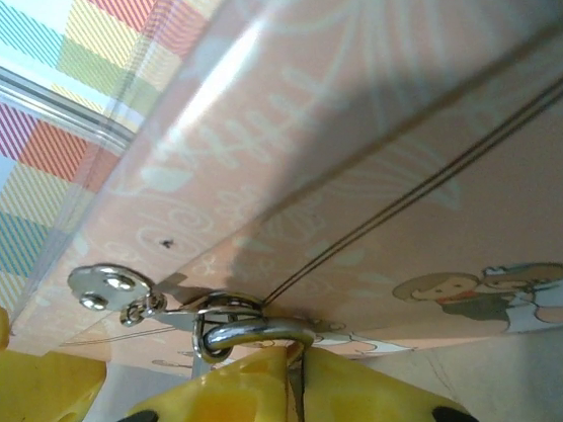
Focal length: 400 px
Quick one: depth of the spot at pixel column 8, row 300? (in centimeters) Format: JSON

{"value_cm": 59.8}

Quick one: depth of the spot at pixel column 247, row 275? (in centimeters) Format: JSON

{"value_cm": 7.4}

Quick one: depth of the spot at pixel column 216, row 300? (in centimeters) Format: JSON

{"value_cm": 8.6}

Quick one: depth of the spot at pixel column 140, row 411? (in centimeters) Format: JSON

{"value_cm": 6.4}

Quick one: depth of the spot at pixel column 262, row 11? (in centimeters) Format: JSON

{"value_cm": 3.4}

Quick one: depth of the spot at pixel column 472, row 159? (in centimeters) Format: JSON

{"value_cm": 4.4}

